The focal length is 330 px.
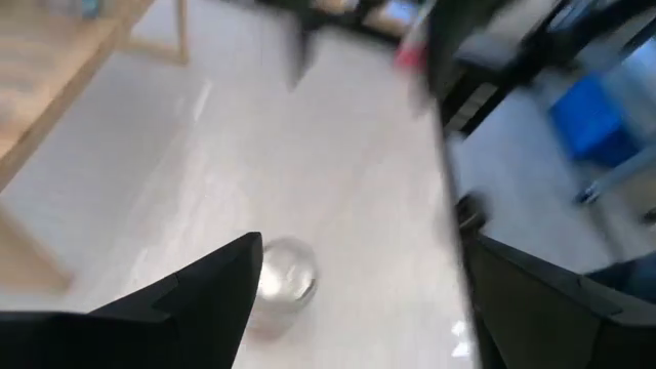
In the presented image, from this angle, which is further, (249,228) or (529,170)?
(529,170)

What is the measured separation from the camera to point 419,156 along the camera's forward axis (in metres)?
0.584

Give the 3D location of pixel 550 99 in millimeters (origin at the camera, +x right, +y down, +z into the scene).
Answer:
(1888, -756, 2820)

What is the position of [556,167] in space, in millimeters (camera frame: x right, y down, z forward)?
(1546, -140, 2257)

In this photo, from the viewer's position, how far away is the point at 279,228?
42.8cm

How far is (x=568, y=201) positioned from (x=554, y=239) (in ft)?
1.315

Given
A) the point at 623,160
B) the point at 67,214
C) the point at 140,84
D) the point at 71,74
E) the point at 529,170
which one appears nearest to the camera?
the point at 71,74

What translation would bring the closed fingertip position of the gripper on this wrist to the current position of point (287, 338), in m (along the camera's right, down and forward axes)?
(-0.057, 0.145, 0.249)

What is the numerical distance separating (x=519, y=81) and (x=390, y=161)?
49.1 cm

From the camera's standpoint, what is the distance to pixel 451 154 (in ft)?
2.022

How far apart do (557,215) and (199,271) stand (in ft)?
7.705

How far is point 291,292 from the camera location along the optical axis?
0.818 ft

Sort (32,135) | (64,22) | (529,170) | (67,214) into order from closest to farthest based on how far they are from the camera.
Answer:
(32,135), (64,22), (67,214), (529,170)

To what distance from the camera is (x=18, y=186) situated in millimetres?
362

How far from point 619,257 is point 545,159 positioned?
731mm

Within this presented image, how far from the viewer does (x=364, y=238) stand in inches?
18.01

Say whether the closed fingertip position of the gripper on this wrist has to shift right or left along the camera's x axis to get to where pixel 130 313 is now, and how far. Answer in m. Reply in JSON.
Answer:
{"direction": "left", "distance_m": 0.045}

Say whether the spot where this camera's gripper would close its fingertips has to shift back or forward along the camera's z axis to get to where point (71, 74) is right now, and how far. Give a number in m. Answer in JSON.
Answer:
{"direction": "forward", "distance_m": 0.149}

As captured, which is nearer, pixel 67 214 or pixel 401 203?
pixel 67 214

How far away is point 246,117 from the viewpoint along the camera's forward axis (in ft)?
1.688

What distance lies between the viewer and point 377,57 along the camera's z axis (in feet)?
2.350

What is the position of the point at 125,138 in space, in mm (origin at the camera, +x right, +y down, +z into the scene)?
(-269, -64, 432)

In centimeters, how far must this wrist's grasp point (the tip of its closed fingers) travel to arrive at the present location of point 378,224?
37.3

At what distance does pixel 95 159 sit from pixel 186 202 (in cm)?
12.3

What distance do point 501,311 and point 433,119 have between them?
0.613 meters

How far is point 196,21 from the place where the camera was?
0.605m
